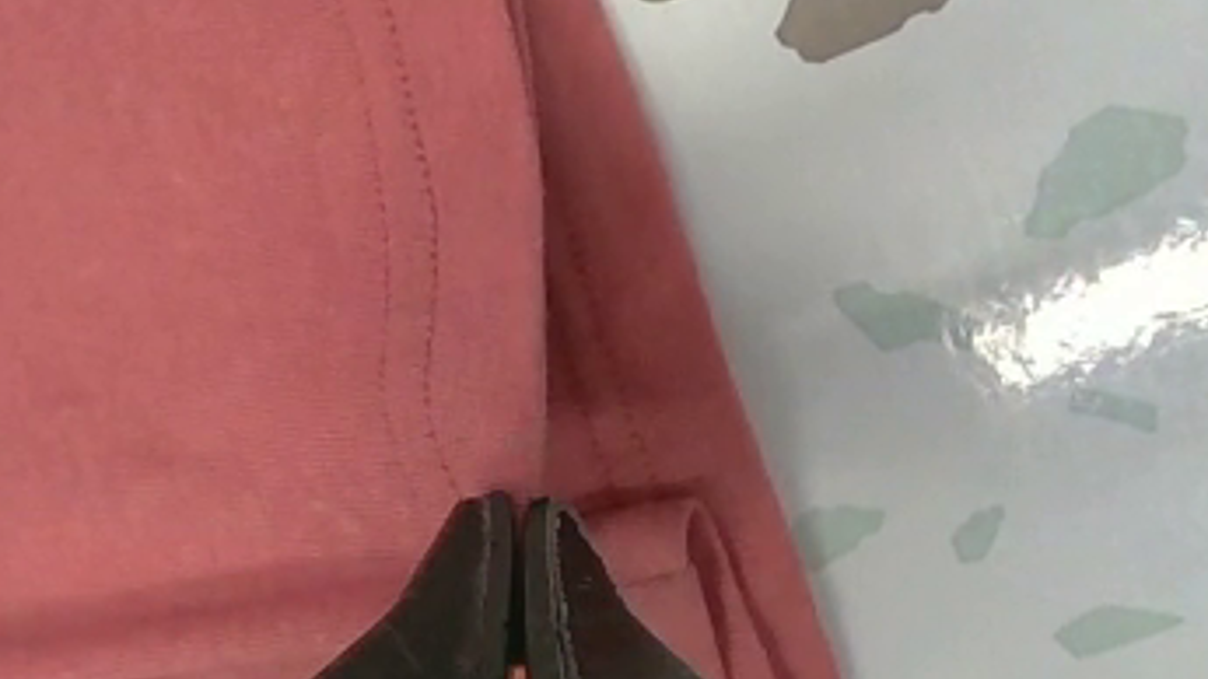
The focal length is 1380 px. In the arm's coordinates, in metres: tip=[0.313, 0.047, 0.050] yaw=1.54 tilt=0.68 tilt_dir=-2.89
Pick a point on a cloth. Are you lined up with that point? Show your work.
Cloth: pixel (8, 183)
Going straight down, the gripper lands at: (582, 448)
Gap right in the image ≈ -0.080 m
Gap up in the image ≈ 0.034 m
Image right, in the arm's axes = (cos(yaw), sin(yaw)) = (cos(1.54), sin(1.54)) = (0.031, 1.000)
Image up, in the arm's axes = (-sin(yaw), cos(yaw)) = (-1.000, 0.031)
Move = gap right * image right + gap up * image up = -0.080 * (0.031, 1.000) + 0.034 * (-1.000, 0.031) = (-0.036, -0.079) m
New position = tip + move = (0.313, 0.047) + (-0.036, -0.079) = (0.277, -0.032) m
Length of the move = sqrt((-0.036)^2 + (-0.079)^2) = 0.087 m
Lined up (within 0.02 m)? 0.087 >= 0.02, so no
